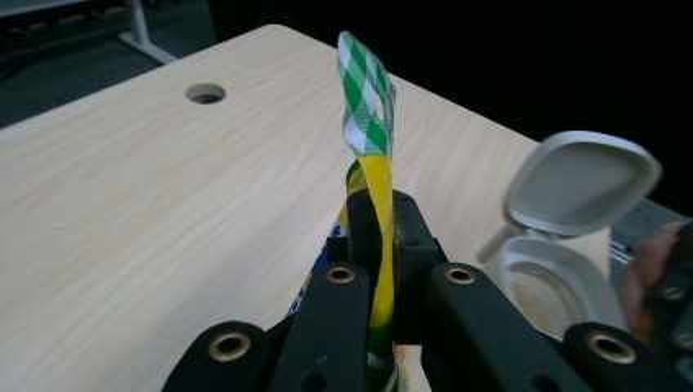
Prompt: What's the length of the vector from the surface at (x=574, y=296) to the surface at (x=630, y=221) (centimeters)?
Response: Straight line: 154.1 centimeters.

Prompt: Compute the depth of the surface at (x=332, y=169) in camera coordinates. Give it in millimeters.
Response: Its depth is about 407 millimeters.

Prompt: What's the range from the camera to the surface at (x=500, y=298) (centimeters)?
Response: The depth is 6.5 centimeters.

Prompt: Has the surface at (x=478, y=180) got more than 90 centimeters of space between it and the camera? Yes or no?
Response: no

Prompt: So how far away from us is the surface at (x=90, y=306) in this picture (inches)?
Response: Depth: 10.3 inches.

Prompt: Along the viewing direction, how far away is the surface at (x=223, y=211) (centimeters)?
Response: 34.0 centimeters or so.

